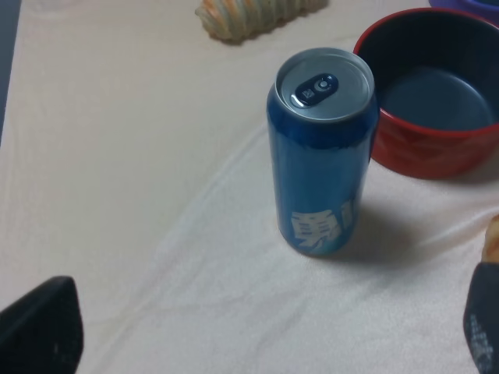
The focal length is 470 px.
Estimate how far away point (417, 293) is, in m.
0.37
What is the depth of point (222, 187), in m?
0.43
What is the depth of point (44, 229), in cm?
41.7
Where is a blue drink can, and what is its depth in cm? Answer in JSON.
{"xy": [323, 109], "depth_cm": 25.5}
